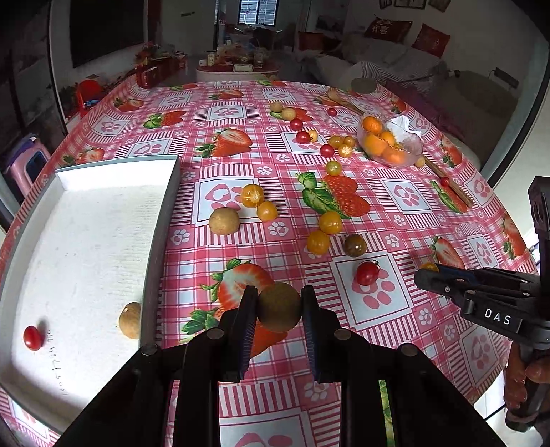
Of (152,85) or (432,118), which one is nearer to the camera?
(432,118)

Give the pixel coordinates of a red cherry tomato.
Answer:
(32, 337)

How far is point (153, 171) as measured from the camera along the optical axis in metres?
0.229

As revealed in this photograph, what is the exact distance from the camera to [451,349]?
0.468 ft

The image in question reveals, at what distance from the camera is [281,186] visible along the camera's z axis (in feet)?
0.848

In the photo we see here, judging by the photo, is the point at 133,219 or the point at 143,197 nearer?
the point at 133,219

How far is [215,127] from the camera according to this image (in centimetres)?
34.2

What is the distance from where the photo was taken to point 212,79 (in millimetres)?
1445

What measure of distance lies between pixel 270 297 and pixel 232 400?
0.092 m

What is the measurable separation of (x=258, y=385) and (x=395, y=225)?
226mm

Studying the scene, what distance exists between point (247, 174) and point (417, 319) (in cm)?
25.0

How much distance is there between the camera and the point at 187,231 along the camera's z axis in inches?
8.02

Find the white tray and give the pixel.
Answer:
[81, 249]

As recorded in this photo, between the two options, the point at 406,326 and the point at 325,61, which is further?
the point at 325,61

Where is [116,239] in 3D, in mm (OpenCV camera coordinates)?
(-159, 14, 180)

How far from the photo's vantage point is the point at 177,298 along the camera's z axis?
0.525ft

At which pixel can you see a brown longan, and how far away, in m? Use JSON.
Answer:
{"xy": [279, 306], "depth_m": 0.099}

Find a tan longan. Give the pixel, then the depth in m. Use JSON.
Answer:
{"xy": [130, 320], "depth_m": 0.119}

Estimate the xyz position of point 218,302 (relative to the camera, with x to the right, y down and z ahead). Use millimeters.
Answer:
(-46, 62, 163)

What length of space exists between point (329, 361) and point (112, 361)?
16.5 cm

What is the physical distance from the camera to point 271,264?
0.629 ft
